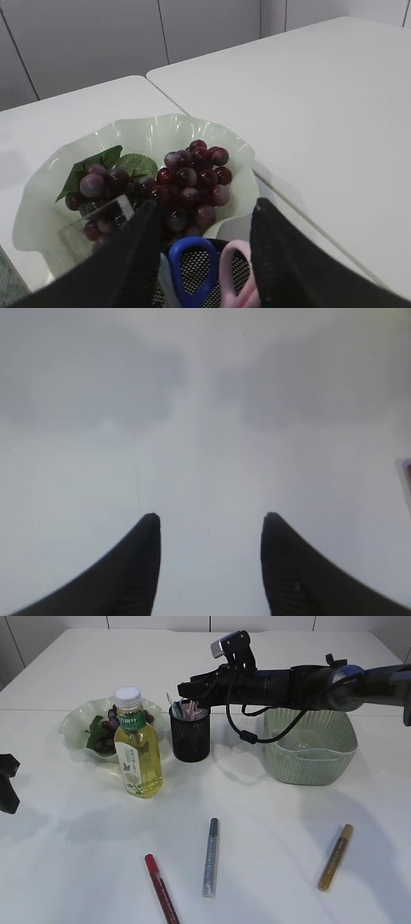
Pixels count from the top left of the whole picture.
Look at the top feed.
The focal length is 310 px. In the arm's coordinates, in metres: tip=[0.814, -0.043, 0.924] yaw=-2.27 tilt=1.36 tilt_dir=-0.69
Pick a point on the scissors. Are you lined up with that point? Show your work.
Scissors: pixel (212, 269)
Spot straight below the gripper: (206, 293)
Gap right in the picture ≈ 0.003 m
Gap up in the picture ≈ 0.009 m
Picture right, in the arm's axes = (cos(yaw), sin(yaw)) = (cos(-2.27), sin(-2.27)) = (-0.644, -0.765)
Picture up, in the arm's axes = (-sin(yaw), cos(yaw)) = (0.765, -0.644)
Move = gap right × picture right + gap up × picture up = 0.003 × (-0.644, -0.765) + 0.009 × (0.765, -0.644) = (0.005, -0.008) m
Target = tip + move = (0.814, -0.043) + (0.005, -0.008) = (0.819, -0.051) m
Length of the move = √(0.005² + (-0.008)²) = 0.009 m
Lined up (within 0.02 m)? 0.009 < 0.02, so yes
